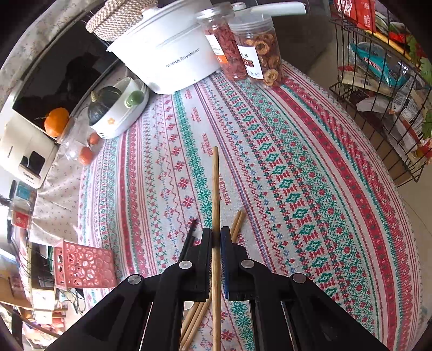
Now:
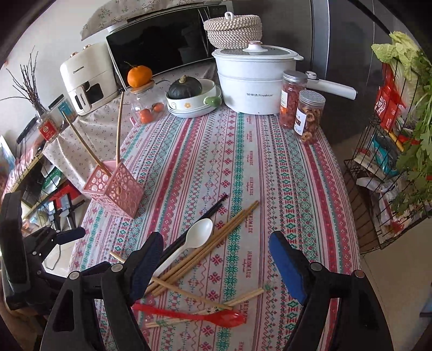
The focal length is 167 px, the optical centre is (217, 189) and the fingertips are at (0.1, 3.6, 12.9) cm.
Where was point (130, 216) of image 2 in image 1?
[112, 287]
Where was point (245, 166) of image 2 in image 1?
[204, 160]
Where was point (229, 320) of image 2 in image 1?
out of view
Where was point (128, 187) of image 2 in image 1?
[89, 260]
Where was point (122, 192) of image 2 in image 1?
[85, 271]
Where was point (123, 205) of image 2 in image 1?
[96, 283]
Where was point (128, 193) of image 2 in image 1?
[94, 266]
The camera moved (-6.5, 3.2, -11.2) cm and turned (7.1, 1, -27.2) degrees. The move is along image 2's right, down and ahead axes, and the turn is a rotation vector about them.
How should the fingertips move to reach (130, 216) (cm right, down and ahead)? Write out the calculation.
In image 1: (112, 287)
Lens distortion: too large to triangulate
Depth ≈ 28.9 cm
Right of the camera ≈ -16.9 cm
Down from the camera ≈ 5.2 cm
Offset = (right, down, depth) - fingertips = (-16.9, 5.2, 28.9) - (0.1, 3.6, 12.9) = (-17.0, 1.6, 16.0) cm
Is that point where the fingertips would close? no
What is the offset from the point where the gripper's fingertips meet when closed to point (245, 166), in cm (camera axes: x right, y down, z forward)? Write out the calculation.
In image 1: (204, 160)
Lens distortion: small
Without the rotation = (204, 160) rotated by (-7.1, -1, 27.2) degrees = (211, 177)
Shift in x = 211 - 245 = -34 px
Pixels from centre = 211 - 217 = -6 px
Depth = (focal length · move right - pixels from centre · move ahead) / shift = (167 · (-6.5) - (-6) · (-11.2)) / (-34) = (-1085.5 - 67.2) / (-34) = -1152.7 / (-34) = 33.9 cm
Right of the camera ≈ 6.0 cm
Down from the camera ≈ -4.9 cm
Offset = (right, down, depth) - fingertips = (6.0, -4.9, 33.9) - (0.1, 3.6, 12.9) = (5.9, -8.5, 21.0) cm
Is that point where the fingertips would close? no
